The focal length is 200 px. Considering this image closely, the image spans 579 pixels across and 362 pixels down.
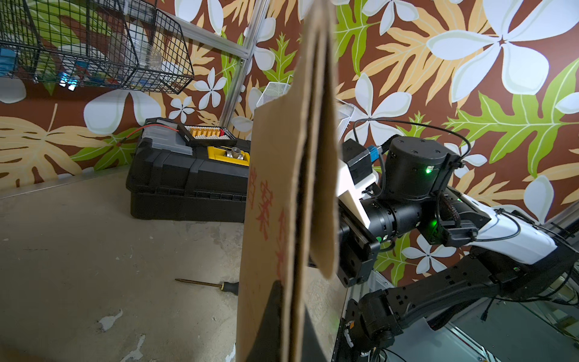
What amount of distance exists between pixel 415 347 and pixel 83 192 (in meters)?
0.954

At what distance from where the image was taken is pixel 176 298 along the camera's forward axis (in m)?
0.402

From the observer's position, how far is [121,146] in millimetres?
581

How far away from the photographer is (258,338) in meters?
0.064

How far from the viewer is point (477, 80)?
1.656 feet

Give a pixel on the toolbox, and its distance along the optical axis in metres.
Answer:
(188, 181), 0.463 metres

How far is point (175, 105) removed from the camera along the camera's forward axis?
0.655m

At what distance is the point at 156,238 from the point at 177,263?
8.0cm

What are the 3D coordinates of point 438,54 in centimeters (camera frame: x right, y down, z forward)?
(39.0, -30.0, 52.4)

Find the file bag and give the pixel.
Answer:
(279, 220)

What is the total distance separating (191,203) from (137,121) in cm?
29.5

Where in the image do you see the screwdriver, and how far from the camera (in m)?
(204, 284), 0.441 m

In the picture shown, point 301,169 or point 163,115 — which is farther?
point 163,115

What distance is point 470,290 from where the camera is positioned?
39.0 cm

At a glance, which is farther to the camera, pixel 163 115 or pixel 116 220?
pixel 163 115

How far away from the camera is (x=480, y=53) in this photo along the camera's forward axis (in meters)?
0.489

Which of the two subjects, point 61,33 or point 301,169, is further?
point 61,33

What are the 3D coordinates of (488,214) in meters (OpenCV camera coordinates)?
(0.273, 0.046, 0.275)

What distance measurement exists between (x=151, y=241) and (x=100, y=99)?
338 mm

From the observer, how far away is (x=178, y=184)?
0.464 m
